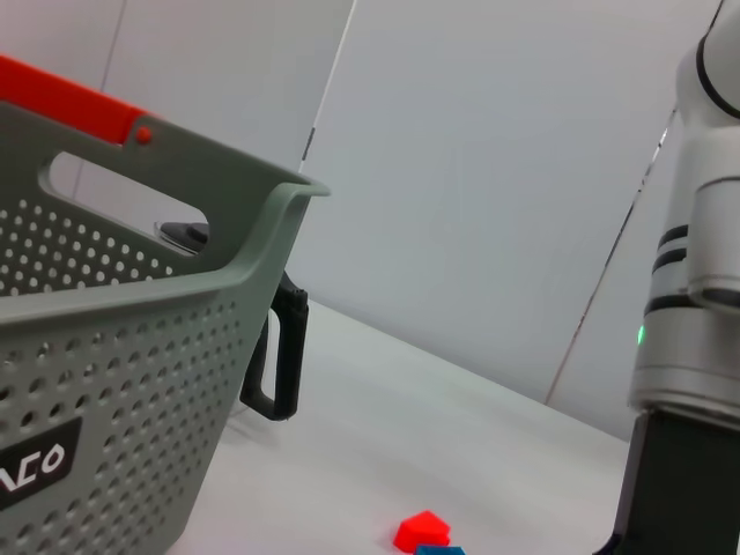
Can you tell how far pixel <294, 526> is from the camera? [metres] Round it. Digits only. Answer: 0.41
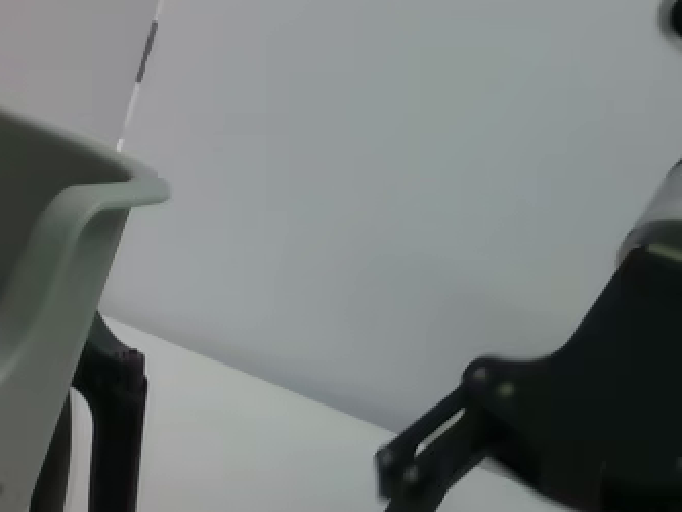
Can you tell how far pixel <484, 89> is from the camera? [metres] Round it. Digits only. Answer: 0.82
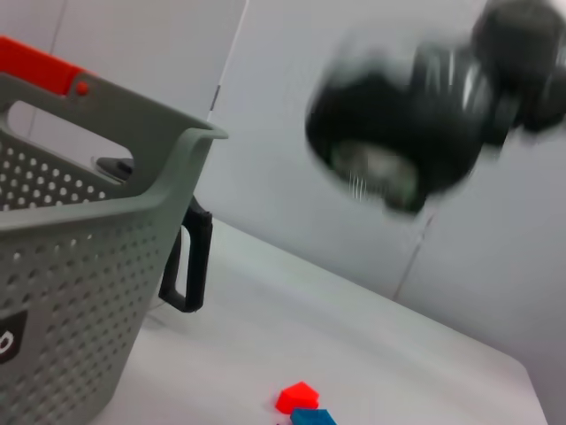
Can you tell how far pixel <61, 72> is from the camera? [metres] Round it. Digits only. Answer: 0.38
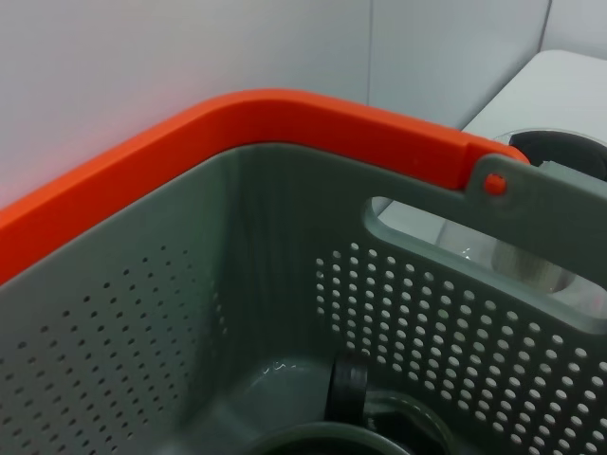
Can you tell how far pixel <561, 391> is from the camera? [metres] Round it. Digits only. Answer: 0.26
